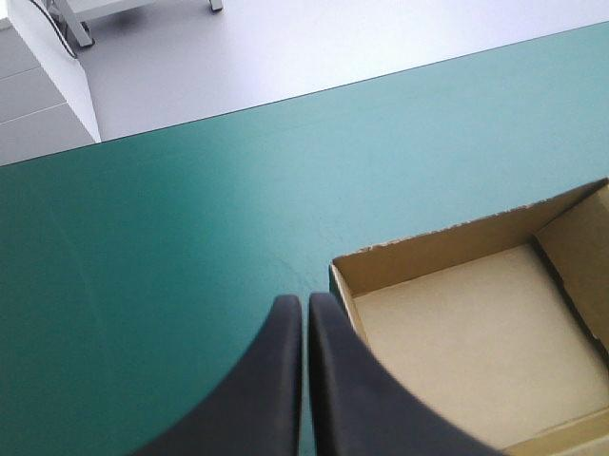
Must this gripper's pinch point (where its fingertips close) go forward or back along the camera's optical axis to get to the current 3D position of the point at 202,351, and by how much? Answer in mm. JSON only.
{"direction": "forward", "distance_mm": 355}

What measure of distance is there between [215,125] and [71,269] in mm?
241

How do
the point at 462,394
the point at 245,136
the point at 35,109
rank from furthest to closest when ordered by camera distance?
the point at 35,109 > the point at 245,136 > the point at 462,394

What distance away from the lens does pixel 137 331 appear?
1.606ft

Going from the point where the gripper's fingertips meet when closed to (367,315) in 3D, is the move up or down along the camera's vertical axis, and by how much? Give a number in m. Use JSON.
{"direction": "down", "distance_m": 0.081}

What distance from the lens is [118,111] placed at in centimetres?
150.2

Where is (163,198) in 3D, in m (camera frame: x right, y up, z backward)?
(-0.164, 0.008, -0.562)

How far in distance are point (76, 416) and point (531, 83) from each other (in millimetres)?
656

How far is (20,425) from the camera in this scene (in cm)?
45.1

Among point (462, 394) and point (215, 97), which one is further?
point (215, 97)

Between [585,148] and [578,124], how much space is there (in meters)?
0.04

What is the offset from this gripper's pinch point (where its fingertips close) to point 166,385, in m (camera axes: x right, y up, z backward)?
(-0.131, -0.144, -0.339)

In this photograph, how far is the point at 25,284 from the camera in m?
0.52

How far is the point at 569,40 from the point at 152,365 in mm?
682

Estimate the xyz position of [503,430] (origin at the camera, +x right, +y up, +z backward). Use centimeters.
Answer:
(17.9, -20.0, -41.8)

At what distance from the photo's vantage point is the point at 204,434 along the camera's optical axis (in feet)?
0.21

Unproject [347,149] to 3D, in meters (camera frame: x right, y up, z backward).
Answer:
(0.058, 0.068, -0.581)

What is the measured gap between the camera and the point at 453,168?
0.56m

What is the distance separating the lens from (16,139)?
3.839ft

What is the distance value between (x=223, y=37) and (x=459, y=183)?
4.308 feet

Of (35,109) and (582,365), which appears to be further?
(35,109)

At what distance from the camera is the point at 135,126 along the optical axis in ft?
4.82

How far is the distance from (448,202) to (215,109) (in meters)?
1.09

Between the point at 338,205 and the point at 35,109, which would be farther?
the point at 35,109

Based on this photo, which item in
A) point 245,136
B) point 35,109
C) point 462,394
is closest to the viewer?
point 462,394

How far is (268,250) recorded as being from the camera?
0.52m

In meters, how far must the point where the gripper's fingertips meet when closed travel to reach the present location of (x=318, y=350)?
0.03
